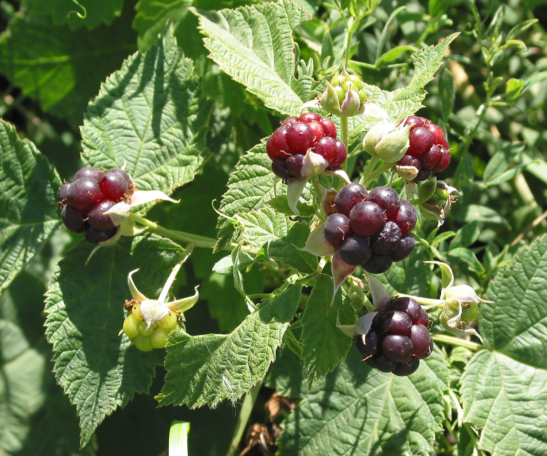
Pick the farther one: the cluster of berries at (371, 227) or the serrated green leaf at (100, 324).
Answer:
The serrated green leaf.
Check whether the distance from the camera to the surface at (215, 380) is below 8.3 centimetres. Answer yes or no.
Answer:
No.
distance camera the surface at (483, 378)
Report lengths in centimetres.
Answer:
16.8 centimetres.
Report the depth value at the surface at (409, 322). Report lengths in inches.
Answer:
5.2 inches.
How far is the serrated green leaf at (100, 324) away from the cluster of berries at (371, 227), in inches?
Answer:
2.8 inches.
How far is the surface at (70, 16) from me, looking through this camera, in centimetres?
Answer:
21.6 centimetres.
